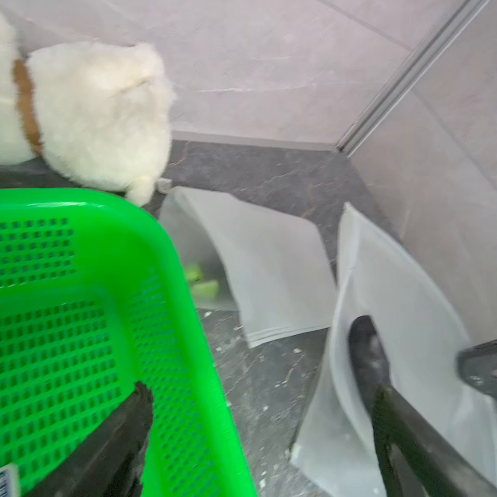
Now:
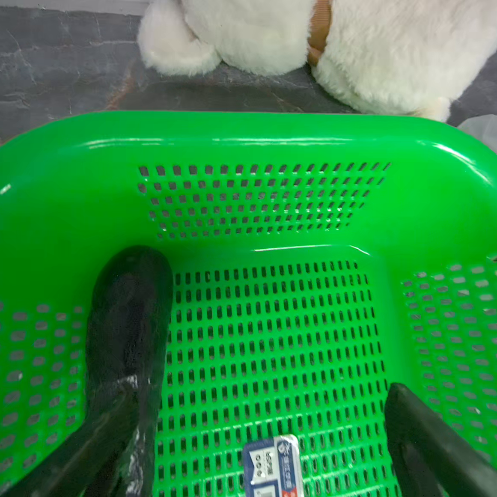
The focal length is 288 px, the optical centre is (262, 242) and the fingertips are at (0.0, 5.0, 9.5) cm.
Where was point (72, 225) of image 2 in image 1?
out of view
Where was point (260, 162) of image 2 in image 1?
out of view
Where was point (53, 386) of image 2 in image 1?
out of view
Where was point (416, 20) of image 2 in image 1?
[99, 130]
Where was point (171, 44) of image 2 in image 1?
out of view
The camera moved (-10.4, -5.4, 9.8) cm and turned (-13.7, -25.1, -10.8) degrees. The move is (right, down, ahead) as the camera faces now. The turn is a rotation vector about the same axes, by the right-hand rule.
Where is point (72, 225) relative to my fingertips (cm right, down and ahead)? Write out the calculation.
Same point in image 1: out of view, so can't triangulate
Depth ~ 13.7 cm
Right of the camera = (x - centre x) * depth / focal length = (72 - 262) * 13.7 / 288 = -9.0 cm
Down from the camera = (y - centre y) * depth / focal length = (225 - 242) * 13.7 / 288 = -0.8 cm
Offset = (right, down, depth) - fingertips = (-9.0, -0.8, 13.7) - (0.0, 5.0, 9.5) = (-9.0, -5.8, 4.2) cm
Between the fingers? no
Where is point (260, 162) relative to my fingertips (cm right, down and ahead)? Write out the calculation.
Same point in image 1: out of view, so can't triangulate
Depth ~ 13.9 cm
Right of the camera ~ -0.1 cm
Down from the camera ~ -3.6 cm
Offset = (right, down, depth) - fingertips = (-0.1, -3.6, 13.9) - (0.0, 5.0, 9.5) = (-0.1, -8.6, 4.4) cm
Between the fingers? no
